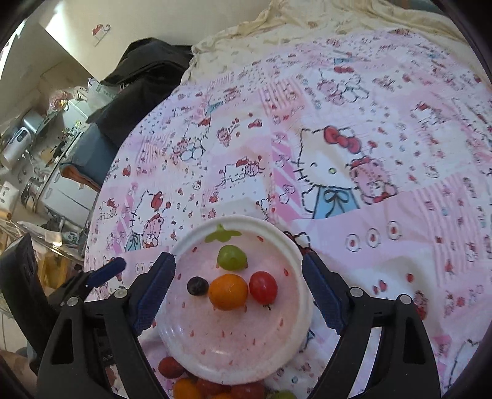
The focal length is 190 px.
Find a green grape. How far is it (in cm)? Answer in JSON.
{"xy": [231, 257], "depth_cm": 20.0}
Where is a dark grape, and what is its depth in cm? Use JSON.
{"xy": [197, 285], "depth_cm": 20.9}
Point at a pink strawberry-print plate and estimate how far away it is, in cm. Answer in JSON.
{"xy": [295, 307], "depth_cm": 15.7}
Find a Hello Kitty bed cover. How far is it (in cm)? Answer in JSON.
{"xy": [369, 153], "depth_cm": 17.7}
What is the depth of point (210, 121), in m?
0.385
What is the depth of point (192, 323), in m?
0.201
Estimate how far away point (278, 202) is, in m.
0.200
